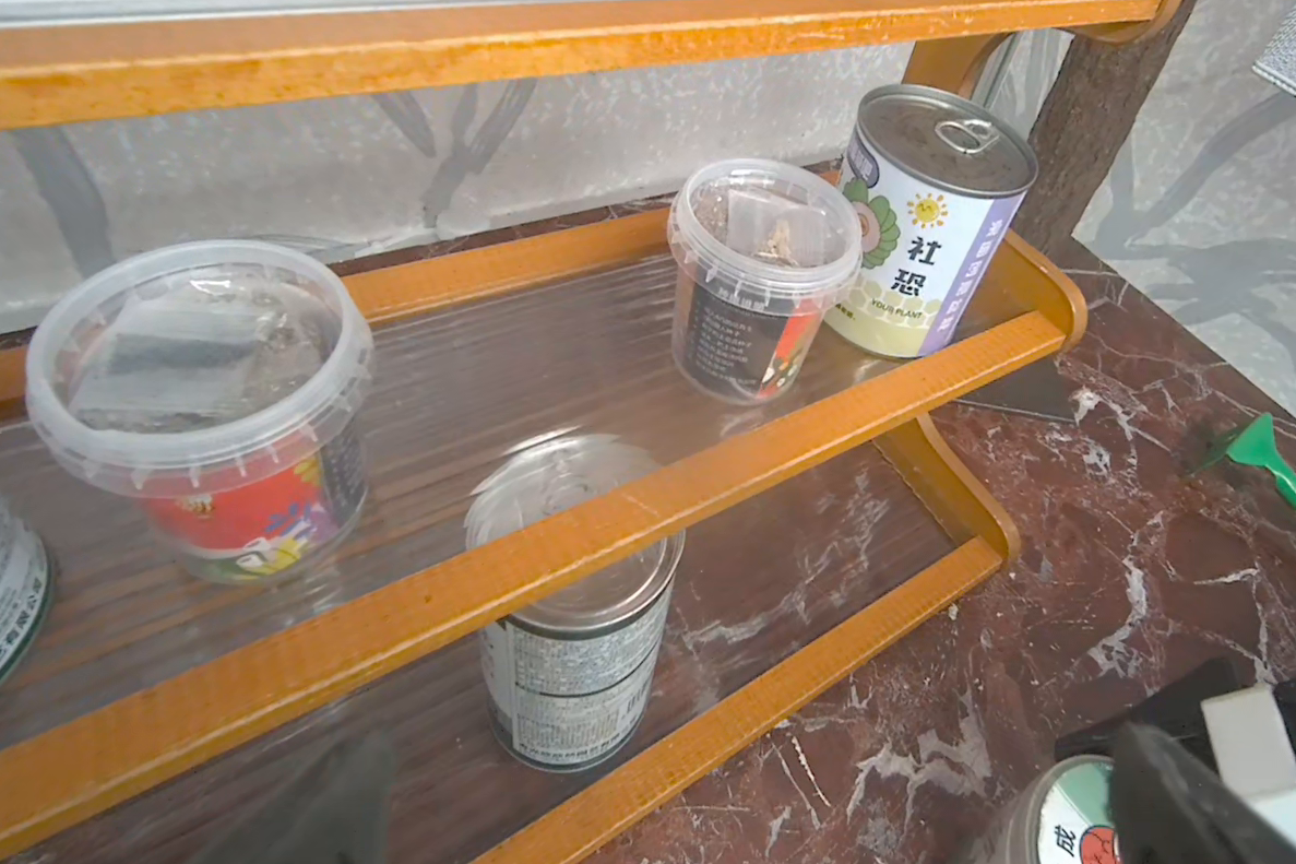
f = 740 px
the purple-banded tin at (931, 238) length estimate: 11 centimeters
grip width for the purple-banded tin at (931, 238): 7 centimeters
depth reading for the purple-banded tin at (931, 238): 28 centimeters
